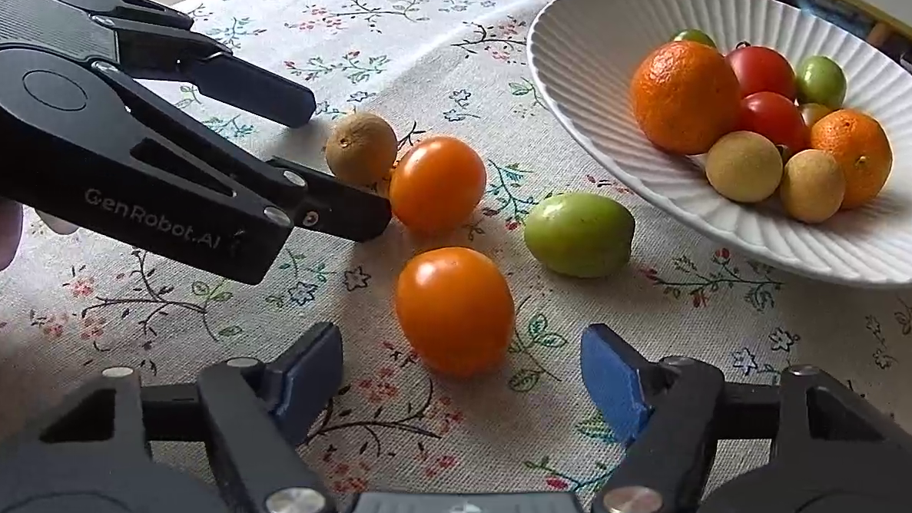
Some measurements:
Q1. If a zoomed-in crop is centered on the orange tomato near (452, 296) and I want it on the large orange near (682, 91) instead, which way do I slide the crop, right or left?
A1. right

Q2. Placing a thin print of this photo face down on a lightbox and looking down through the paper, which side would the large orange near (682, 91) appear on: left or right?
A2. left

